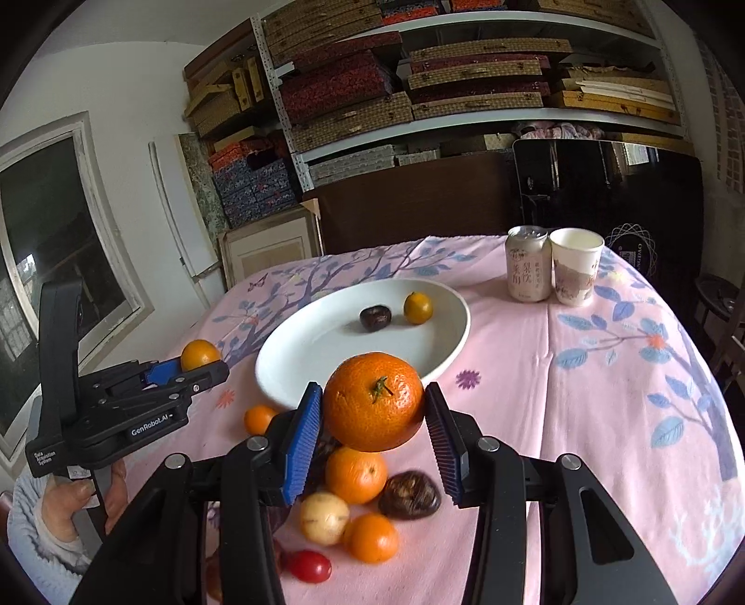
Measure the width of the orange seen at (373, 395) from the image. Answer in cm. Answer: 4.1 cm
What's the straight distance from the orange seen at (373, 395) over to the pale yellow fruit seen at (324, 513) (cm)? Answer: 11.3 cm
Camera-to-pale yellow fruit seen at (324, 513) range (cm)? Answer: 15.3 cm
Okay, the white plate seen at (308, 345) versus the orange seen at (373, 395): which one's closer to the camera? Answer: the orange
Guess how far the drink can seen at (529, 246) is from the lens. Answer in cm. Answer: 30.4 cm
How far apart are the drink can seen at (529, 246) and the white plate seen at (308, 345) in real space, point to point (cm)? Answer: 31.1 cm
